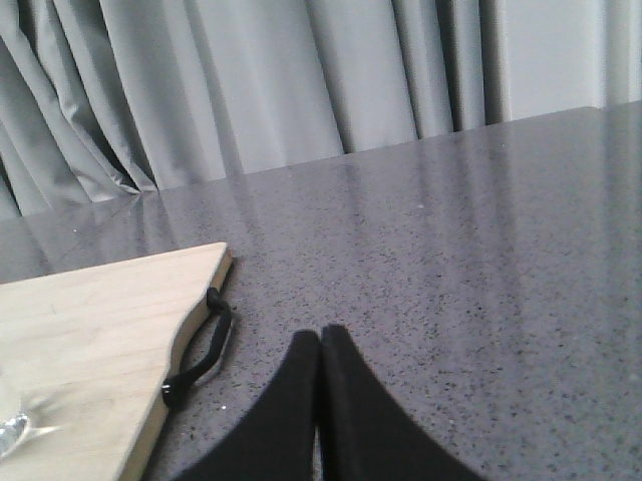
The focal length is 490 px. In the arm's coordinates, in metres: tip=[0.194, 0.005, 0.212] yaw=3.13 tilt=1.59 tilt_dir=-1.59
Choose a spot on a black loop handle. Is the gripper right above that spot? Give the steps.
Black loop handle: at (198, 353)
Spot straight below the gripper: below the picture
Gap right in the picture: about -0.103 m
Gap up in the picture: about 0.171 m
Picture right, in the arm's axes = (cos(yaw), sin(yaw)) = (cos(3.13), sin(3.13)) = (-1.000, 0.012)
Picture up, in the arm's axes = (-sin(yaw), cos(yaw)) = (-0.012, -1.000)
Move = gap right * picture right + gap up * picture up = -0.103 * (-1.000, 0.012) + 0.171 * (-0.012, -1.000) = (0.101, -0.172) m
Goal = tip + move = (0.194, 0.005) + (0.101, -0.172) = (0.295, -0.167) m
Distance to move = sqrt(0.101^2 + (-0.172)^2) = 0.199 m
Lined up (within 0.02 m)? 0.199 >= 0.02, so no
